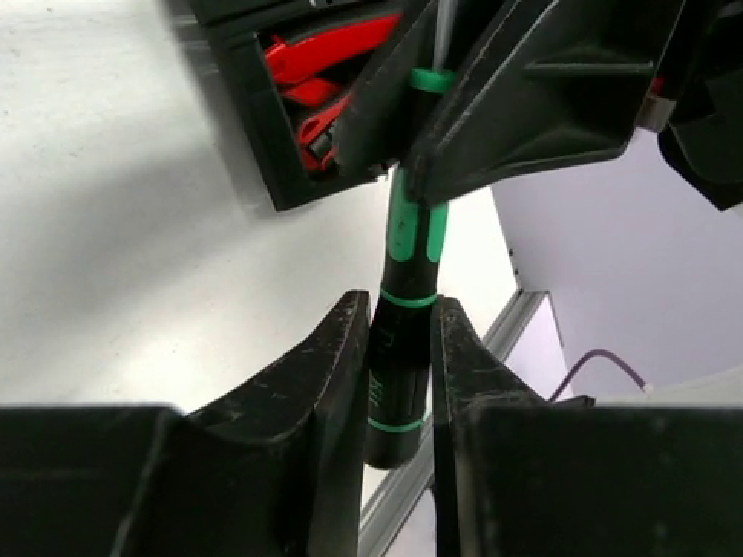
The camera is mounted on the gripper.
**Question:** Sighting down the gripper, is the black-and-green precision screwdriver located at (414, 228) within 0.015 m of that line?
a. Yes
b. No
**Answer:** b

